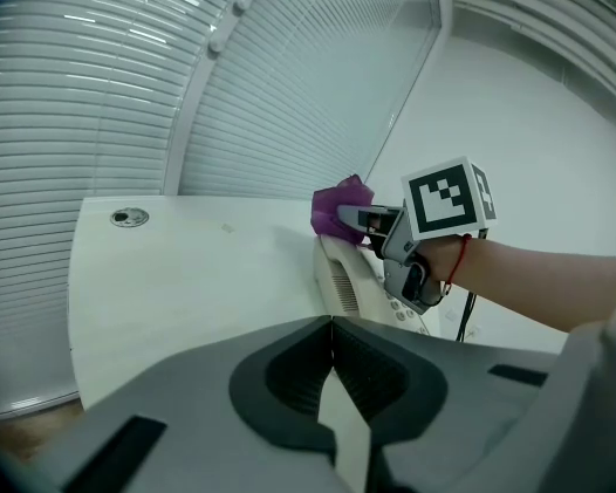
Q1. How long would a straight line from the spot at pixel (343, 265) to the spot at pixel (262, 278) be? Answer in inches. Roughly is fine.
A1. Around 5 inches.

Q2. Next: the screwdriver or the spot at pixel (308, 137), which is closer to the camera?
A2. Not in this picture.

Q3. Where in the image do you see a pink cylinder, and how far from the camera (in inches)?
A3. Pink cylinder not found.

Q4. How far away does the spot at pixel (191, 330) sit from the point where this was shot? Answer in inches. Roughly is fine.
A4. Around 7 inches.

